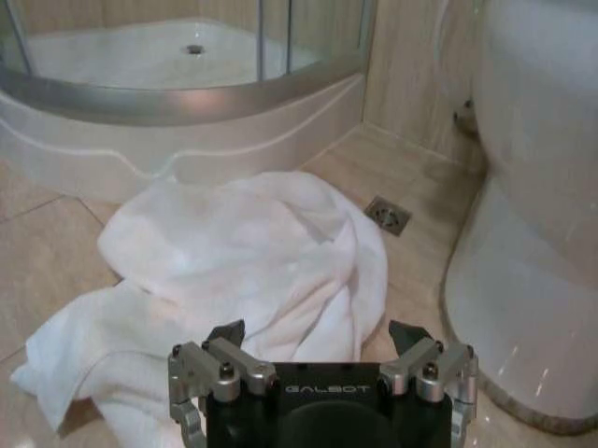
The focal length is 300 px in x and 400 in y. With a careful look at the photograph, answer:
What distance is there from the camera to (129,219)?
0.583 m

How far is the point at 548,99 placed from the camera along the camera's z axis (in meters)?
0.269

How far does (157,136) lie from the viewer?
66.6 cm

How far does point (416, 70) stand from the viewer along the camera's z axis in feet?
3.113

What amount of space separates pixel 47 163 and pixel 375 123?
962 mm

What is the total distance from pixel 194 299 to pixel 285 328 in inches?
5.76

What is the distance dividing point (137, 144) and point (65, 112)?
0.538 ft

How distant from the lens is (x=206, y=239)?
57.0cm

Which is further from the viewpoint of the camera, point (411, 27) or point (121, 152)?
point (411, 27)

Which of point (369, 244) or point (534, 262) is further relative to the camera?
point (369, 244)

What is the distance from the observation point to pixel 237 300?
472mm

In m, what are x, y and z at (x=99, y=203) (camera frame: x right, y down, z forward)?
(-0.467, -0.046, 0.698)

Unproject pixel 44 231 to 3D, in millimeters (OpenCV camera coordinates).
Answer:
(-533, 4, 625)

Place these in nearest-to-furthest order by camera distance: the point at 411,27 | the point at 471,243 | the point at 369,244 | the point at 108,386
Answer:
the point at 108,386, the point at 471,243, the point at 369,244, the point at 411,27

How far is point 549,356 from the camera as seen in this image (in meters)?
0.420

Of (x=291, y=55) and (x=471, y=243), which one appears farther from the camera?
(x=291, y=55)

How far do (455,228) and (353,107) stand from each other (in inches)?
18.44

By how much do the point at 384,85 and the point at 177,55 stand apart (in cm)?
80.0

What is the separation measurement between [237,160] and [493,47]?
0.552 meters

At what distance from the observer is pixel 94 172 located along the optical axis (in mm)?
687

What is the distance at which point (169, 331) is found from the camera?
42.3 centimetres

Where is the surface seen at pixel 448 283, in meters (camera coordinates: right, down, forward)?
(0.278, 0.076, 0.568)

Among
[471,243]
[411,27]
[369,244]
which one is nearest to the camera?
[471,243]
